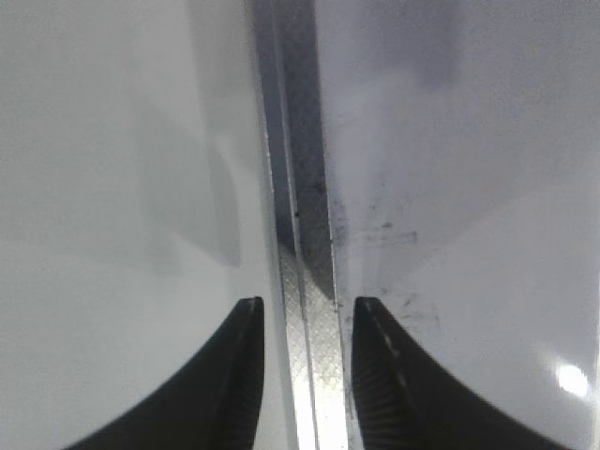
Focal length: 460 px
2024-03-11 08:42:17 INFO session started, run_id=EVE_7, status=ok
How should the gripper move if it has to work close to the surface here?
It should move slowly and press lightly so the dark fingertips don't scrape the surface.
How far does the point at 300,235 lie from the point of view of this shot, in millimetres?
132 millimetres, roughly.
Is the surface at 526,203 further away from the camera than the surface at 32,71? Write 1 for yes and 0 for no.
1
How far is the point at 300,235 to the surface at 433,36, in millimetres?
Looks like 65 millimetres.
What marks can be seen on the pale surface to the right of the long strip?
There are dark smudges and scuff-like streaks on it, close to the strip.
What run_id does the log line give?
EVE_7
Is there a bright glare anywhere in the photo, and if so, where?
Yes, there is a small bright spot of glare near the lower right.
